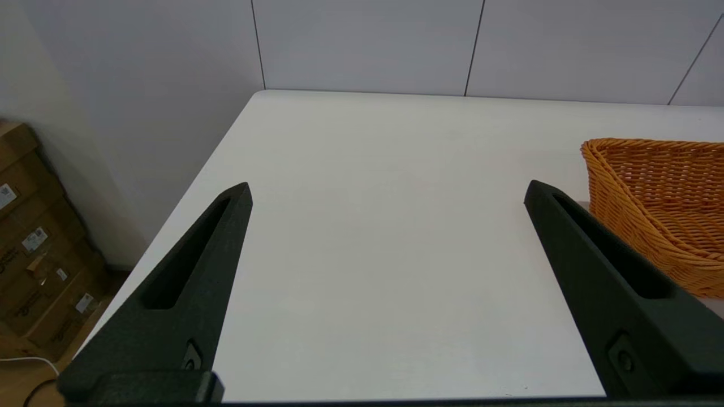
If you stretched a string from the spot at pixel 246,168 straight to the spot at pixel 448,271, how long would it be? Give it in cm. Return JSON.
Answer: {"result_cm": 29.4}
How far does the spot at pixel 541,256 lie from the point of view of this shot? Give it in cm. Return JSON.
Answer: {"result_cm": 39.2}
How far is the spot at pixel 522,105 from where the picture was taken? Give it in cm. Return JSON.
Answer: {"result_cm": 67.0}
What is the depth value of the spot at pixel 503,97? Give it in cm. Return JSON.
Answer: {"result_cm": 68.7}
Please tell me the depth of the spot at pixel 353,147 as seen from the camera. Give it in cm. Return JSON.
Answer: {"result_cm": 53.5}
What depth would a depth sensor at the camera report for the spot at pixel 246,168? Give it in cm. Return JSON.
Answer: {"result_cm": 48.7}
